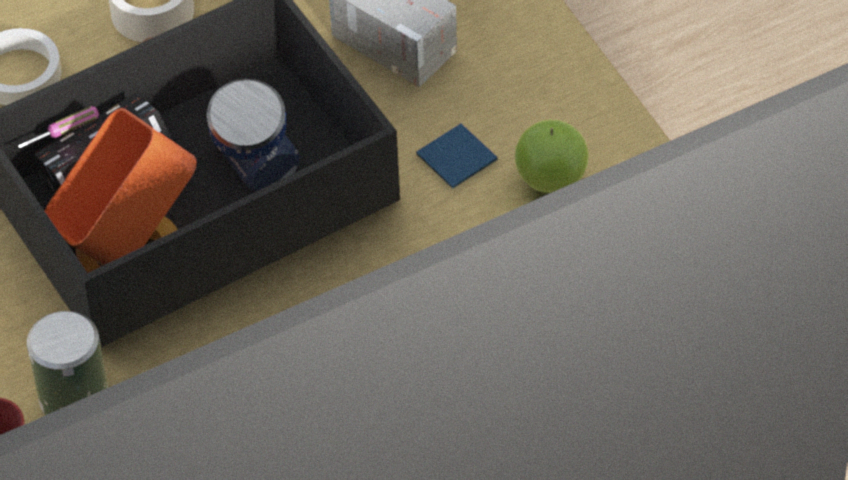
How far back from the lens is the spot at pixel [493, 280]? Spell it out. two hundred ninety centimetres
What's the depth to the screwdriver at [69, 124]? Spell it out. three hundred forty-eight centimetres
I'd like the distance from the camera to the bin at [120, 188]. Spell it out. three hundred thirty-five centimetres
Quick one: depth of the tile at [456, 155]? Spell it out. three hundred fifty-six centimetres
